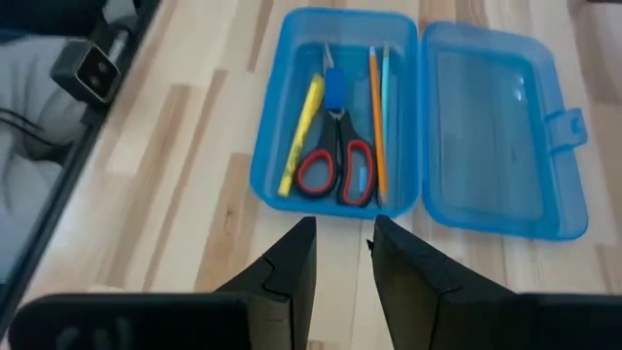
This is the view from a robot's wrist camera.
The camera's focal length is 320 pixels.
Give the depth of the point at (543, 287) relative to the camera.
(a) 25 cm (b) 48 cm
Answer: a
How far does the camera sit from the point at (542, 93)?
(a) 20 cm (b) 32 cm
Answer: b
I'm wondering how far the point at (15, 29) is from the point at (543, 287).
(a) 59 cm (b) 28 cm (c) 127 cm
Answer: c
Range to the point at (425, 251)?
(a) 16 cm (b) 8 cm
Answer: b
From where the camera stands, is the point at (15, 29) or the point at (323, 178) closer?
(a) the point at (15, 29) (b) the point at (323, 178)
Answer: b
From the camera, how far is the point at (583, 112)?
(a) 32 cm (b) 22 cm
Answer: a
